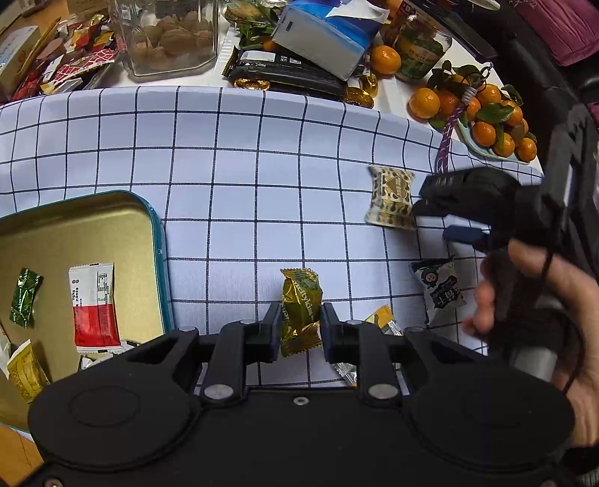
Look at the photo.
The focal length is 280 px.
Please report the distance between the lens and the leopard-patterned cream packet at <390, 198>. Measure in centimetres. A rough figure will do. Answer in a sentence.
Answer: From where the picture was taken, the leopard-patterned cream packet at <390, 198> is about 27 cm away.
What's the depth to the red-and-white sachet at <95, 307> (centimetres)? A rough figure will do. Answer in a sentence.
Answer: The distance between the lens and the red-and-white sachet at <95, 307> is 18 cm.
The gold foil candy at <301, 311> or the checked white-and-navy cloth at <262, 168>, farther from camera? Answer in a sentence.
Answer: Of the gold foil candy at <301, 311> and the checked white-and-navy cloth at <262, 168>, the more remote from the camera is the checked white-and-navy cloth.
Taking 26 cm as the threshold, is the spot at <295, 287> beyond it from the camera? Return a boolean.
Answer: false
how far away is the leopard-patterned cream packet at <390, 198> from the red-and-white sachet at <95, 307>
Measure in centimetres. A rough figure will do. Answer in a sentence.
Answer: The direct distance between the red-and-white sachet at <95, 307> and the leopard-patterned cream packet at <390, 198> works out to 29 cm.
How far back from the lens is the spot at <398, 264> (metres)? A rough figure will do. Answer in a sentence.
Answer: The spot at <398, 264> sits 0.26 m from the camera.
